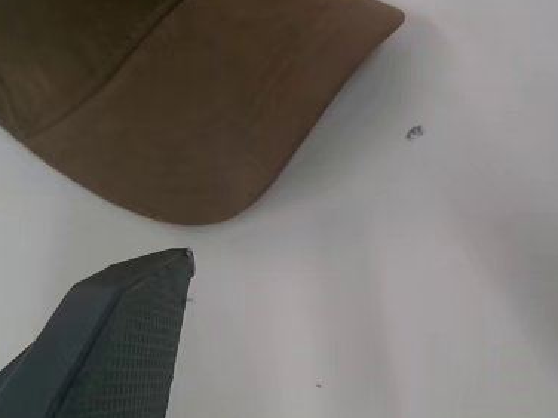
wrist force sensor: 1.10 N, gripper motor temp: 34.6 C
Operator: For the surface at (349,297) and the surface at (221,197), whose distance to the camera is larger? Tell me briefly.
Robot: the surface at (221,197)
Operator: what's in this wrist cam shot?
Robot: A brown cap-like item, seen mostly by its brim, lies on a white surface with a dark gripper finger at the lower left.
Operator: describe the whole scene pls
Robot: The view looks down at a whitish surface with a few small dark marks and soft shadows. Part of a brown fabric item that looks like a cap comes in from the upper left. A dark, textured gripper finger pokes in at the bottom left.
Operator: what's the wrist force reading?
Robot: 1.10 N
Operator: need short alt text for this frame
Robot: Brown cap brim on a white surface near a dark gripper finger.
